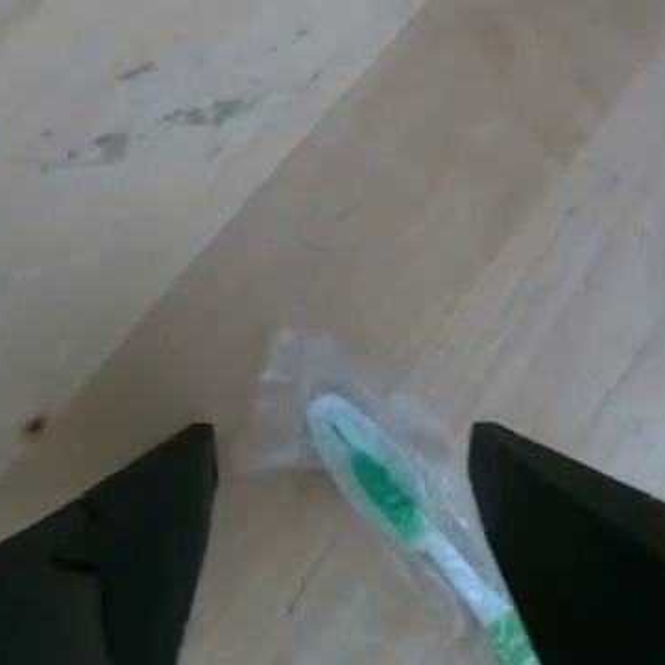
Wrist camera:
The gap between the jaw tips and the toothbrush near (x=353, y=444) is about 3 millimetres.
